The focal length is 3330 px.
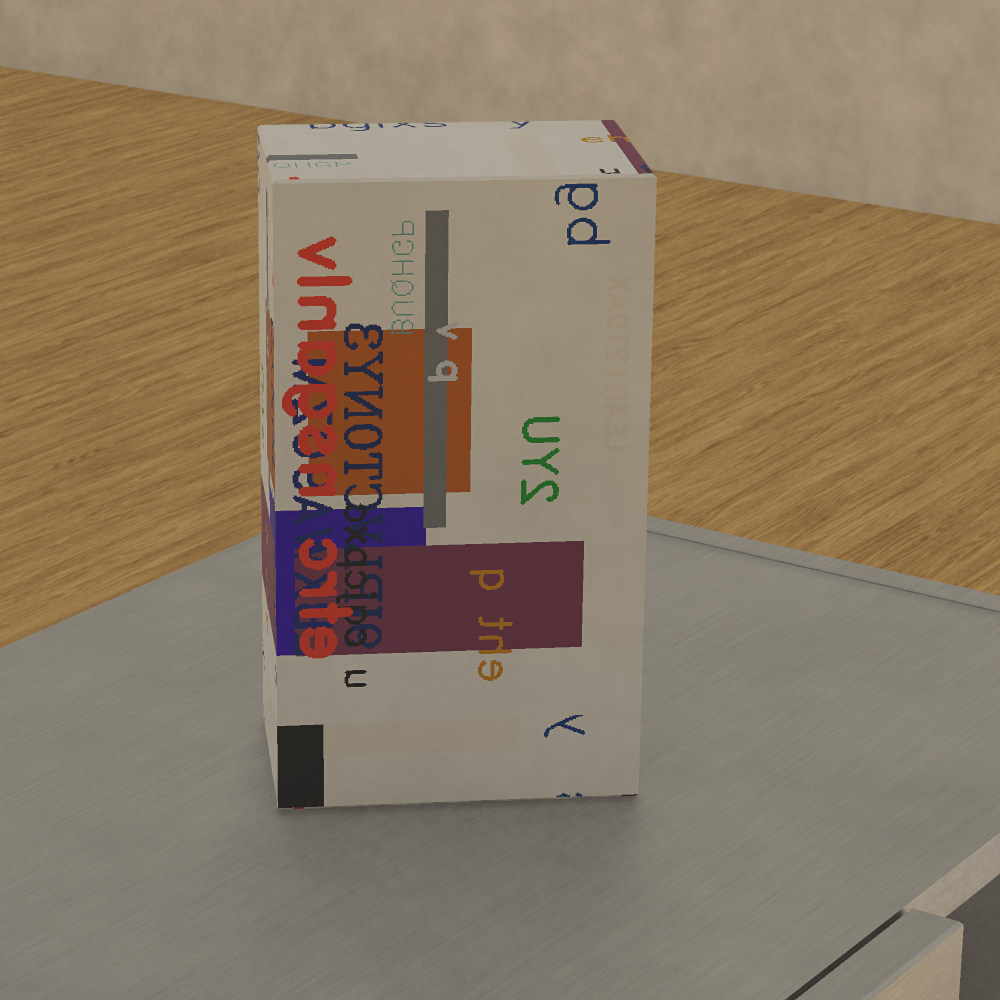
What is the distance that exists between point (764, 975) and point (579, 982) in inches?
1.67

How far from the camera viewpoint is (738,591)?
3.262 ft

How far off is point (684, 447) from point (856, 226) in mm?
913

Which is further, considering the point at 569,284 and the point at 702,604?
the point at 702,604

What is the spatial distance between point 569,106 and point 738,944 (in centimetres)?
362.5

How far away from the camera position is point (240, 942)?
2.525 ft

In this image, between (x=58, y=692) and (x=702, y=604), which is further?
(x=702, y=604)

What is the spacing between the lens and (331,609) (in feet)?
2.702

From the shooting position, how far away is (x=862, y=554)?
2.918 m

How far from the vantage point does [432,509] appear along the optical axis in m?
0.818

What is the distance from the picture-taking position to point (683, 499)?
3.053 metres

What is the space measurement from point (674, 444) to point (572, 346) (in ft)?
7.885

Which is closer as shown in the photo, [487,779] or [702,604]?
[487,779]

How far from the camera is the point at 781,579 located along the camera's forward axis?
1.005 m

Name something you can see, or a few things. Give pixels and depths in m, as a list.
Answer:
- box (453,459): 0.815 m

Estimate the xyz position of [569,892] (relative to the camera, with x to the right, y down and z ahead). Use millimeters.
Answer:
(17, 94, 797)

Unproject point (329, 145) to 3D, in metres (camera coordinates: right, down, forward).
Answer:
(-0.042, -0.088, 0.822)

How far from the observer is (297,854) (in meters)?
0.815
